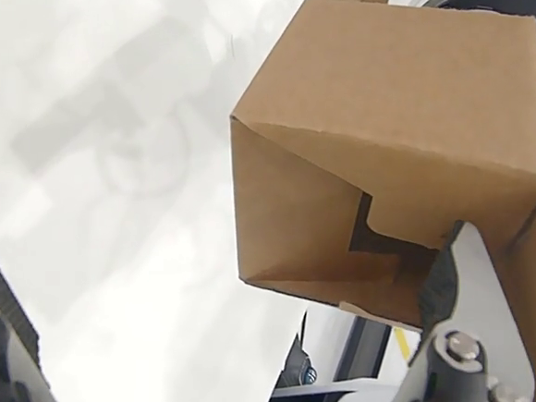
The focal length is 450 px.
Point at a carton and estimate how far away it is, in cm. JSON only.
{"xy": [402, 133], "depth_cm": 11.2}
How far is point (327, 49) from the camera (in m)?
0.138
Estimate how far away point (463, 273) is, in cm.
10.2
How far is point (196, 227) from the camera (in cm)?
34.3
